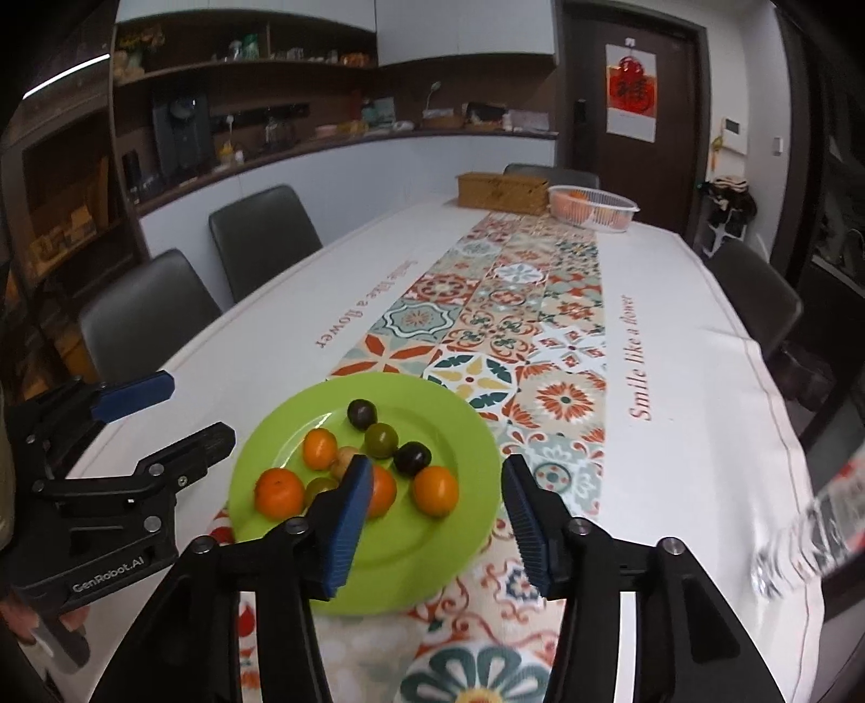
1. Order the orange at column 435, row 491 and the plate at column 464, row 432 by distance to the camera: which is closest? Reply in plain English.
From the camera's viewpoint, the closer of the orange at column 435, row 491 and the plate at column 464, row 432 is the orange.
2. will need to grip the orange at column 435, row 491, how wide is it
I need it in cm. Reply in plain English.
The width across the orange at column 435, row 491 works out to 3.3 cm.
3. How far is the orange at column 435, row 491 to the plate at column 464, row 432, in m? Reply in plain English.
The vector from the orange at column 435, row 491 to the plate at column 464, row 432 has a length of 0.064 m.
